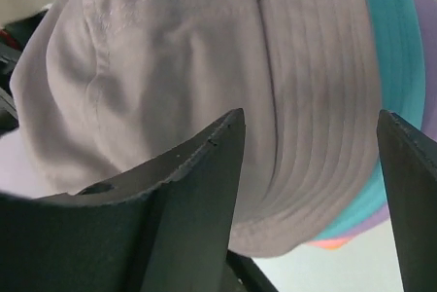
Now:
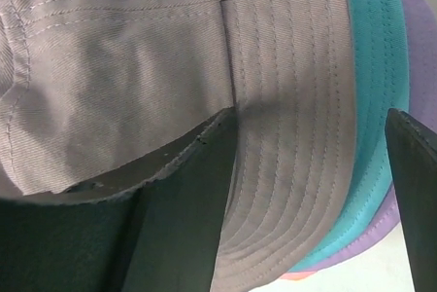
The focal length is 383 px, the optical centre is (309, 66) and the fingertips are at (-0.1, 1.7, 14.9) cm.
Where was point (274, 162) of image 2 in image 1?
[309, 134]
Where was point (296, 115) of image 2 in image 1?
[327, 90]
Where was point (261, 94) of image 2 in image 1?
[296, 73]
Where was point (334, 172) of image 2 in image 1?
[364, 141]
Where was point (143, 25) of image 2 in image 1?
[195, 20]
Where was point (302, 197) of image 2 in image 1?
[336, 163]
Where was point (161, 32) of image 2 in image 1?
[210, 25]
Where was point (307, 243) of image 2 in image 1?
[347, 197]
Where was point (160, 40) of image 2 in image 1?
[209, 31]
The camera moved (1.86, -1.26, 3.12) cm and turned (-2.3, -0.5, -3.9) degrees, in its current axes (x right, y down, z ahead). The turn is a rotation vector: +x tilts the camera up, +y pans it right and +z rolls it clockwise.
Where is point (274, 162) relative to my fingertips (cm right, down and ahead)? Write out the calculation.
In image 1: (309, 134)
Lens distortion: small
Corrected for the turn = (309, 134) rotated by (2.3, 0.5, 3.9) degrees = (308, 118)
Shift in y = 118 - 162 = -44 px
Pixels from centre = 118 - 66 = 52 px
Depth = (focal length * move down - pixels from centre * move ahead) / shift = (383 * (-1.26) - 52 * 3.12) / (-44) = (-482.58 - 162.24) / (-44) = -644.82 / (-44) = 14.7 cm
Right of the camera = (x - centre x) * depth / focal length = (274 - 309) * 14.7 / 383 = -1.3 cm
Down from the camera = (y - centre y) * depth / focal length = (162 - 66) * 14.7 / 383 = 3.7 cm
Offset = (right, down, depth) - fingertips = (-1.3, 3.7, 14.7) - (-0.1, 1.7, 14.9) = (-1.2, 2.0, -0.2) cm
Would the fingertips close on that exact spot? maybe
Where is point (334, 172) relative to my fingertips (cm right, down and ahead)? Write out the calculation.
In image 1: (364, 141)
Lens distortion: small
Corrected for the turn = (364, 141) rotated by (2.3, 0.5, 3.9) degrees = (362, 129)
Shift in y = 129 - 172 = -43 px
Pixels from centre = 129 - 66 = 63 px
Depth = (focal length * move down - pixels from centre * move ahead) / shift = (383 * (-1.26) - 63 * 3.12) / (-43) = (-482.58 - 196.56) / (-43) = -679.14 / (-43) = 15.8 cm
Right of the camera = (x - centre x) * depth / focal length = (334 - 309) * 15.8 / 383 = 1.0 cm
Down from the camera = (y - centre y) * depth / focal length = (172 - 66) * 15.8 / 383 = 4.4 cm
Offset = (right, down, depth) - fingertips = (1.0, 4.4, 15.8) - (-0.1, 1.7, 14.9) = (1.1, 2.7, 0.9) cm
Would the fingertips close on that exact spot? no
